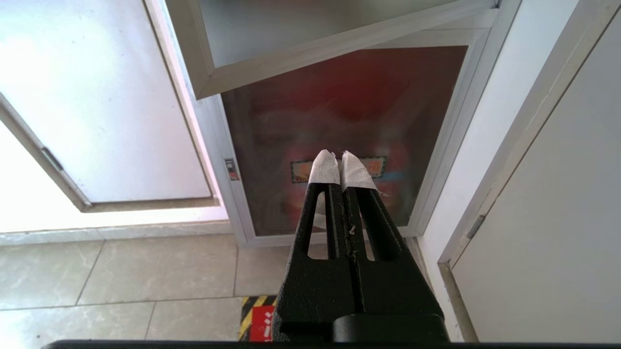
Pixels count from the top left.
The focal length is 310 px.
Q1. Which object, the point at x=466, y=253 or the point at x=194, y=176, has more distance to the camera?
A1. the point at x=194, y=176

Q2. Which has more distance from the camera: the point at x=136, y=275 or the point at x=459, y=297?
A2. the point at x=136, y=275

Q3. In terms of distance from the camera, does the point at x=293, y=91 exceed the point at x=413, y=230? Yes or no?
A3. no

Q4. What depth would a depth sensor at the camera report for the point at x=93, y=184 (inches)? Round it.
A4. ~48 in

